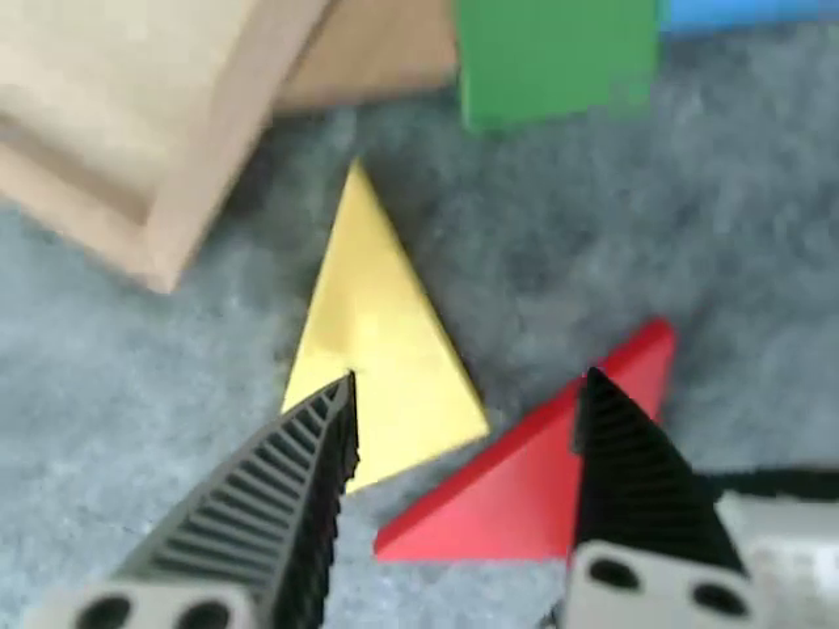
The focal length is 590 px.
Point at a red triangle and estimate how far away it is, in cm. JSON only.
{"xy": [507, 505], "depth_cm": 14.9}
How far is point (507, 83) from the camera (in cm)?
9.7
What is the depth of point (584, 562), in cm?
7.4
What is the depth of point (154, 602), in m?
0.07
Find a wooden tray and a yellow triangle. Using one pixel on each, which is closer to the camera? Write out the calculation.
Wooden tray: at (138, 101), depth: about 10.2 cm
Yellow triangle: at (374, 326), depth: about 12.4 cm
Comparison: 10.2 < 12.4
Answer: wooden tray
